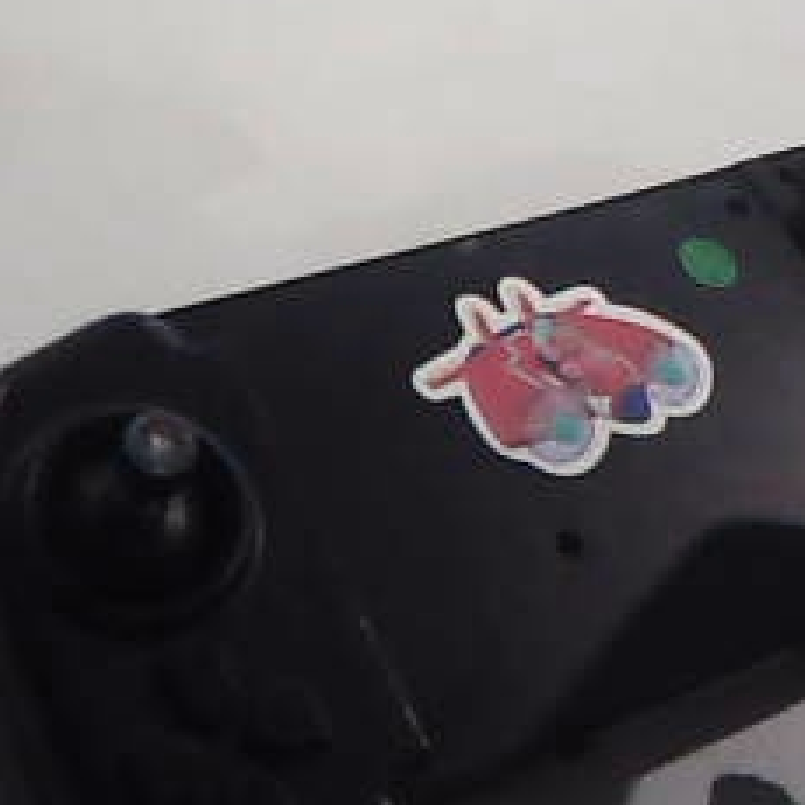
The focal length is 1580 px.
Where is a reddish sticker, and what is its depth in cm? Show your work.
Location: (565, 369)
Opposite edges: (464, 335), (667, 422)
Span in pixels = sqrt((667 - 464)^2 + (422 - 335)^2) = 221 px
Real span: about 3.5 cm
Depth = focal length * real span / span in pixels = 1580 * 3.5 / 221 = 25.0 cm
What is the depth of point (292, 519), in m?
0.216
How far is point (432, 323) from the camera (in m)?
0.249
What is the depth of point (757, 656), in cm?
23.2
